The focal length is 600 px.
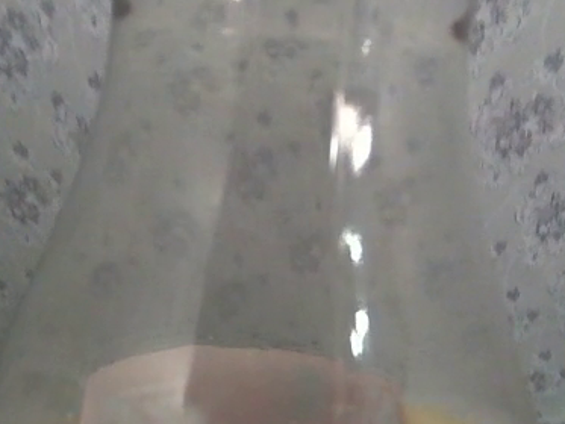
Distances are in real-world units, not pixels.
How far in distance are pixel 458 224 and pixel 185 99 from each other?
0.739ft

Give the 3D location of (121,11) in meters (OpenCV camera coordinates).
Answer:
(-0.106, -0.132, 0.386)

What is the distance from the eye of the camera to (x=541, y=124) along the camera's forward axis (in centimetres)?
41.6

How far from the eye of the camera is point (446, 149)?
43.4 centimetres

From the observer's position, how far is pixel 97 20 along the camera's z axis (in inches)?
14.76

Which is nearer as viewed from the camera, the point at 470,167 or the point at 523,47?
the point at 523,47

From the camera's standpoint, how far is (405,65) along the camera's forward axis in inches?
15.63

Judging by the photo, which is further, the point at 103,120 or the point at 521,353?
the point at 521,353

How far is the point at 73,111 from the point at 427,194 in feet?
0.86

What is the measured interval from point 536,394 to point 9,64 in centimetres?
54.2

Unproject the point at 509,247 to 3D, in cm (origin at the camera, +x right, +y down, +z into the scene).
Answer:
(17.6, 2.8, 47.9)

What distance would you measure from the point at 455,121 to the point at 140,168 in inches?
8.71

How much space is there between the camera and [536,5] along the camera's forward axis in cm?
36.9

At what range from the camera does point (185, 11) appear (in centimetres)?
37.7

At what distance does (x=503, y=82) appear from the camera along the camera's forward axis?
39.8cm

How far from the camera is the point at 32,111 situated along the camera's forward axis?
0.41m

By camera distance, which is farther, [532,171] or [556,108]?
[532,171]
